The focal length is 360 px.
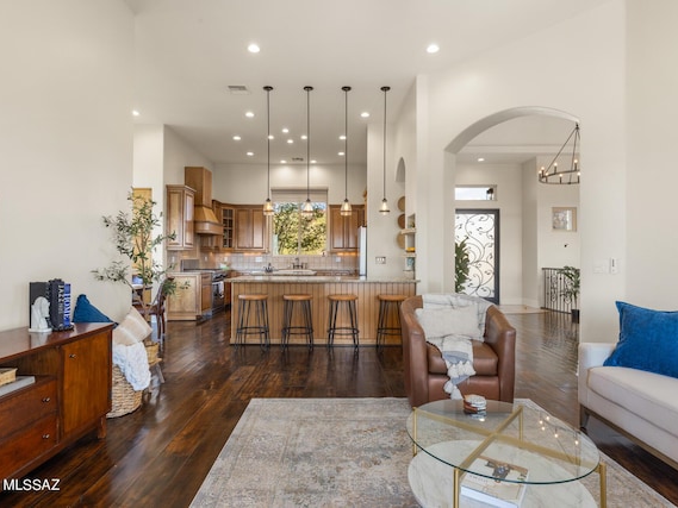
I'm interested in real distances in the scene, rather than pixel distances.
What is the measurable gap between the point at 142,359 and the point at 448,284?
3.76 meters

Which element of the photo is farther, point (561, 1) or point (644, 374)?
point (561, 1)

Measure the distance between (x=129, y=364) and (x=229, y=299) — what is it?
237 inches

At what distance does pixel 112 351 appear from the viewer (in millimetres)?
2764

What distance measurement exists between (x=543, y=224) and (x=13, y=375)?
9516 mm

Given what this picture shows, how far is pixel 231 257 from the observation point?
980 centimetres

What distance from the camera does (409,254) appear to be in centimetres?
580

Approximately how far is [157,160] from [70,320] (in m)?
5.04

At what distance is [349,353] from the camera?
190 inches

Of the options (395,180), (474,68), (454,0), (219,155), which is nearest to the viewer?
(454,0)

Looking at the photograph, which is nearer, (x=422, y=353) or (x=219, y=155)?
(x=422, y=353)

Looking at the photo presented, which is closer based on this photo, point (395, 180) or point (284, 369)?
point (284, 369)

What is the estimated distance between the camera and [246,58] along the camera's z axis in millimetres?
4584

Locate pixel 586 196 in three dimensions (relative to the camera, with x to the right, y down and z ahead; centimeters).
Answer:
(247, -57, 359)

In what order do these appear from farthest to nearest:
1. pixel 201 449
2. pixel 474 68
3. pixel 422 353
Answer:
pixel 474 68 > pixel 422 353 > pixel 201 449

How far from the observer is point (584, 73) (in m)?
3.64

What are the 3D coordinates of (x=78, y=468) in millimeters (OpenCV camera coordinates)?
(-1589, 1306, 2166)

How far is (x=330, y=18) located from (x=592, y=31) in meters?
2.65

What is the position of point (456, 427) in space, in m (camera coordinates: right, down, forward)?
(0.64, 0.95, 1.96)

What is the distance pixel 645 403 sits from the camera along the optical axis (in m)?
2.16

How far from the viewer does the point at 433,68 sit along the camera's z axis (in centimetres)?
487

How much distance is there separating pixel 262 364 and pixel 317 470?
2.30 m

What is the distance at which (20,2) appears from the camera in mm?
2437
